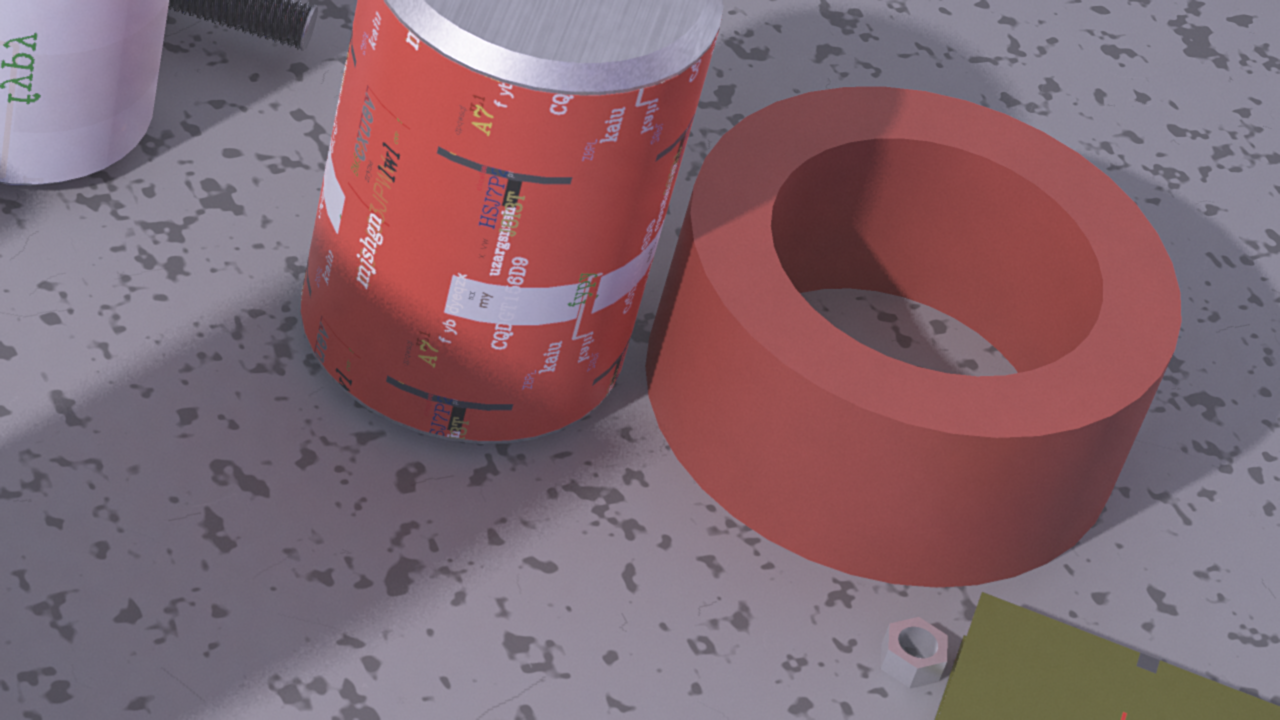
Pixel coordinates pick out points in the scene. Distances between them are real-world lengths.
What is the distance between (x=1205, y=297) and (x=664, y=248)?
0.448ft

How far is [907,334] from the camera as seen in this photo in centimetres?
80.5

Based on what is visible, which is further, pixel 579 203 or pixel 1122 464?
pixel 1122 464

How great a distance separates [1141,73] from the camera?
2.941 ft

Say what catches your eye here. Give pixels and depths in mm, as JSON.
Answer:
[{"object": "nut", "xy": [920, 641], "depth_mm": 731}, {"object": "can", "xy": [498, 204], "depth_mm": 695}]

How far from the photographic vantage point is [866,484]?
726 millimetres

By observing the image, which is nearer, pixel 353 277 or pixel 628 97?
pixel 628 97

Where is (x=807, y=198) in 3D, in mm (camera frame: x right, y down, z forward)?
(38, -37, 780)

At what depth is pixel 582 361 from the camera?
738mm

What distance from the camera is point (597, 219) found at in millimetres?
704

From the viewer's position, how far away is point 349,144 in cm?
71.3

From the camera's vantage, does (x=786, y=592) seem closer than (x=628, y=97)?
No

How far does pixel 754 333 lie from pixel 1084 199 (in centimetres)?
10.0

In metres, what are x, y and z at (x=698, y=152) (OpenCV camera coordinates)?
(0.014, -0.051, 0.836)

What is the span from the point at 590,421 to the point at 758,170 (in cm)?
6.7

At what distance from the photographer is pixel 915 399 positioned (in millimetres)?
718

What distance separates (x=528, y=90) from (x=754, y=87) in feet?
0.63

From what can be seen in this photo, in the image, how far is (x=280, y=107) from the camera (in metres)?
0.81
